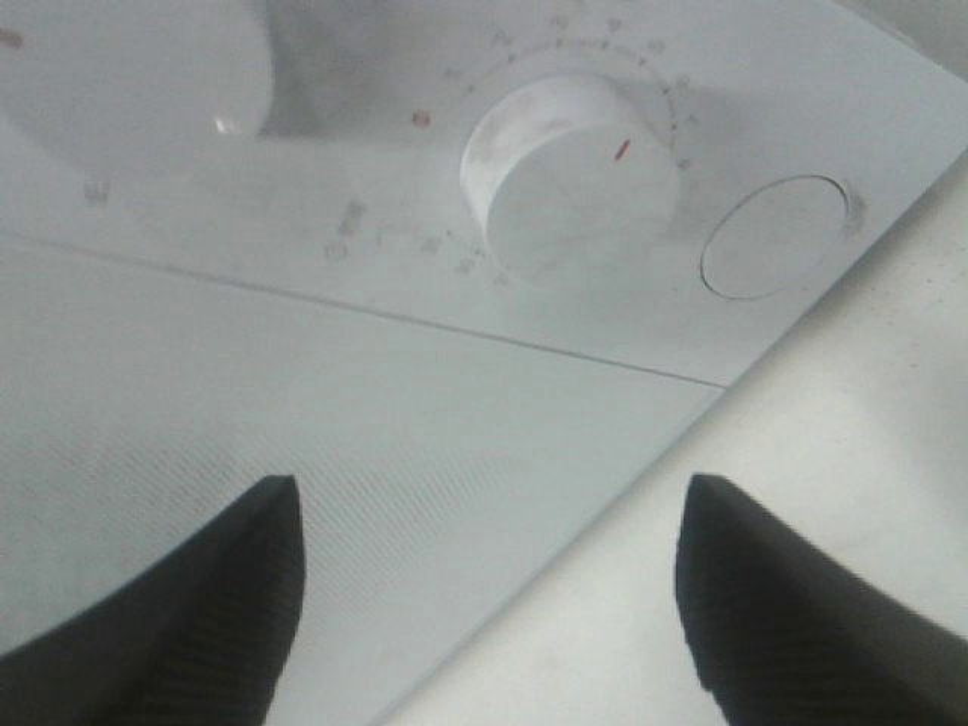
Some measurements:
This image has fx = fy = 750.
If the image is turned a quarter turn clockwise, does the round button @ 776,235 end up higher or lower than the dial?
Answer:
lower
Which way in the image should the dial be dragged so it ends up nearer the round button @ 776,235, left or right?
Answer:
right
